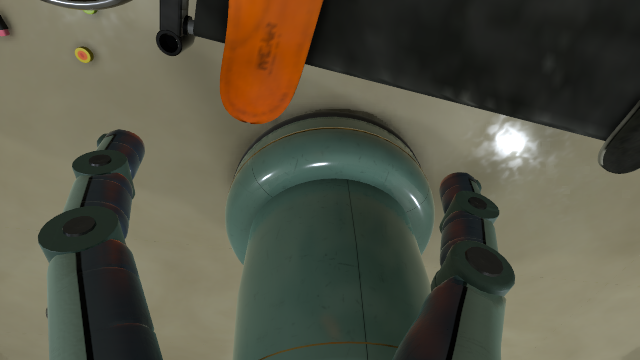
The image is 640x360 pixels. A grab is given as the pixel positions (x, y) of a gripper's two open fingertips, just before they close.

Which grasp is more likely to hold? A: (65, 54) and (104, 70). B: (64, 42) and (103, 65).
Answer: B

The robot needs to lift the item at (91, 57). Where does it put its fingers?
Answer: [[73, 40], [94, 67]]

